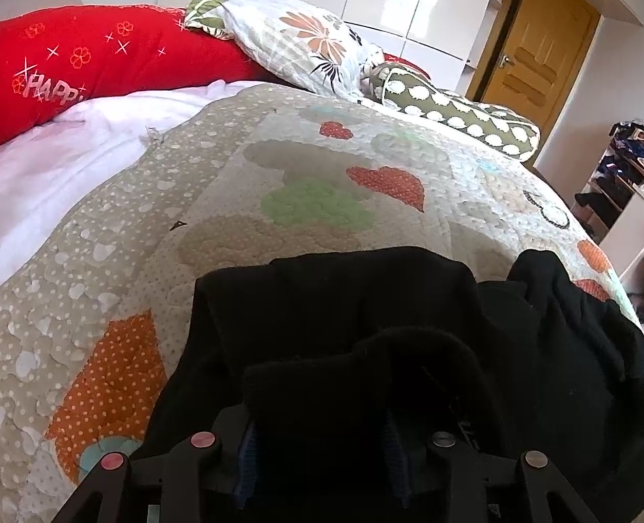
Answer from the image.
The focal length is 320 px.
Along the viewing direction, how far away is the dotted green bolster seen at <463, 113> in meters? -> 0.632 m
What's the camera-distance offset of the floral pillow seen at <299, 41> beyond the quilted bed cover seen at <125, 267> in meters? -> 0.351 m
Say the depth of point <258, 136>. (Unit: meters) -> 0.383 m
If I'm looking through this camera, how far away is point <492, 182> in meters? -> 0.467 m
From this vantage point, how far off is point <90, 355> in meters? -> 0.140 m
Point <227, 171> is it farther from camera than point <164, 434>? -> yep
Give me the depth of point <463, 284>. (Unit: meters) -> 0.189 m
